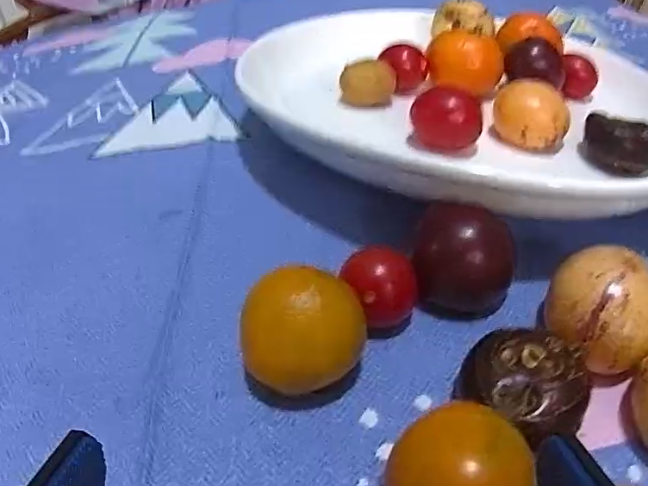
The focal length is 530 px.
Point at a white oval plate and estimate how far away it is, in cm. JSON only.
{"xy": [292, 84], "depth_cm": 28.2}
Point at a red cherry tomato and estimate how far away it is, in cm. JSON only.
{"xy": [378, 286], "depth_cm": 16.6}
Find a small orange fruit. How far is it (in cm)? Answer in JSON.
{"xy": [458, 480], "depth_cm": 10.8}
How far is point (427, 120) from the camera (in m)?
0.22
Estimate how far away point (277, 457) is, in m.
0.15
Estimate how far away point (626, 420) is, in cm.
14.9
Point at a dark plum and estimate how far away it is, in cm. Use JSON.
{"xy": [464, 258], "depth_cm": 17.0}
